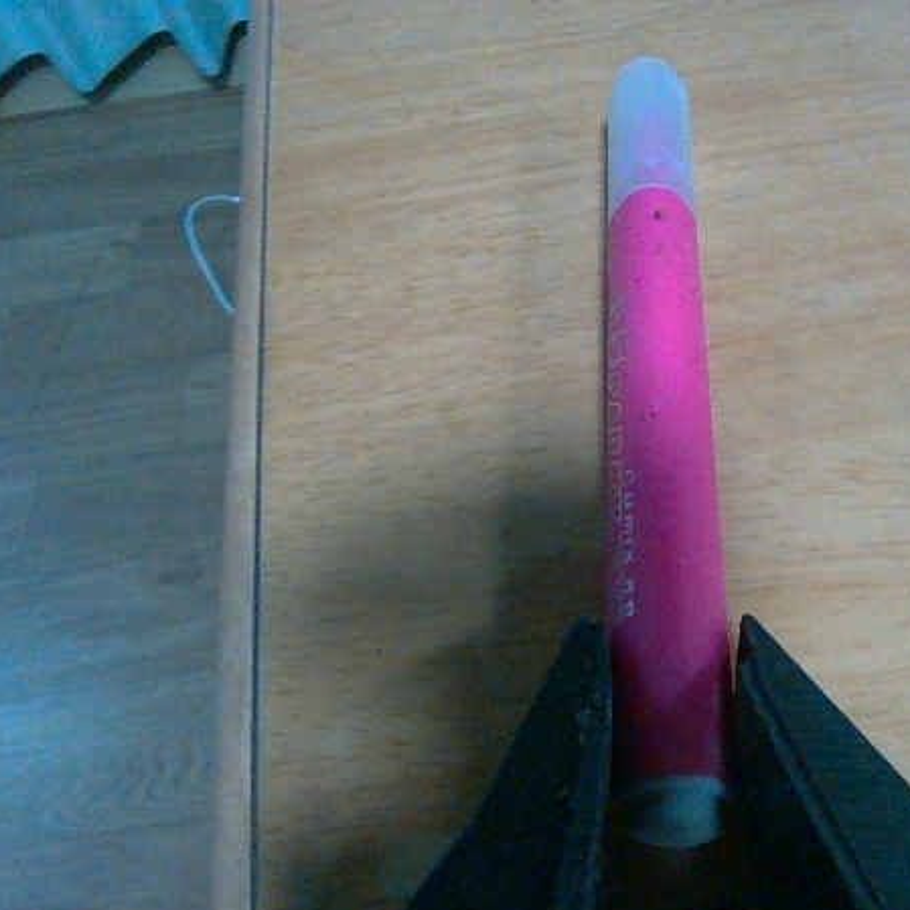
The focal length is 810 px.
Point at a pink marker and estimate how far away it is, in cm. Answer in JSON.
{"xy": [667, 613], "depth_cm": 9.4}
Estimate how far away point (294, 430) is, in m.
0.131
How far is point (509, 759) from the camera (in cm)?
7.5
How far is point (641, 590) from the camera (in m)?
0.097
